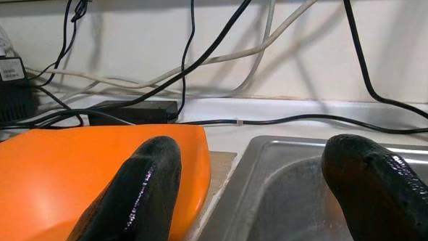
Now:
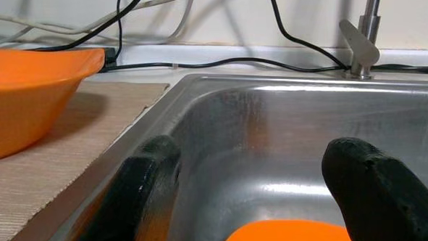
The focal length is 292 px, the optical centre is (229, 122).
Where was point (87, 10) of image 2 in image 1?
[152, 64]
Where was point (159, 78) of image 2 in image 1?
[222, 136]
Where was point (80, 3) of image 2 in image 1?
[145, 57]
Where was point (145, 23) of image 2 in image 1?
[208, 75]
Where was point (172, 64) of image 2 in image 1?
[237, 121]
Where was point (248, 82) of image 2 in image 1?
hidden
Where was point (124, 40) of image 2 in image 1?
[187, 93]
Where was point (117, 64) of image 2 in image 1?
[178, 119]
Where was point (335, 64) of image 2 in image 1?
out of view
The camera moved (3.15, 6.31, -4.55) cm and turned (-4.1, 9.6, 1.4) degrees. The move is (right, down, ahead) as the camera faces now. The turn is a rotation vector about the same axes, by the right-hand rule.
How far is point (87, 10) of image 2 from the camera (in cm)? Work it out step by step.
In image 1: (152, 64)
Lens distortion: small
Corrected for the turn = (152, 64) rotated by (4.1, -9.6, -1.4) degrees = (93, 40)
Shift in y = 40 - 10 = 30 px
Pixels from centre = 40 - 122 = -82 px
Depth = (focal length × move down - pixels from centre × move ahead) / shift = (292 × 6.31 - (-82) × (-4.55)) / 30 = (1842.52 - 373.1) / 30 = 1469.42 / 30 = 49.0 cm
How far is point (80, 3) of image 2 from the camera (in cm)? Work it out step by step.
In image 1: (145, 57)
Lens distortion: small
Corrected for the turn = (145, 57) rotated by (4.1, -9.6, -1.4) degrees = (84, 32)
Shift in y = 32 - 3 = 29 px
Pixels from centre = 32 - 122 = -90 px
Depth = (focal length × move down - pixels from centre × move ahead) / shift = (292 × 6.31 - (-90) × (-4.55)) / 29 = (1842.52 - 409.5) / 29 = 1433.02 / 29 = 49.4 cm
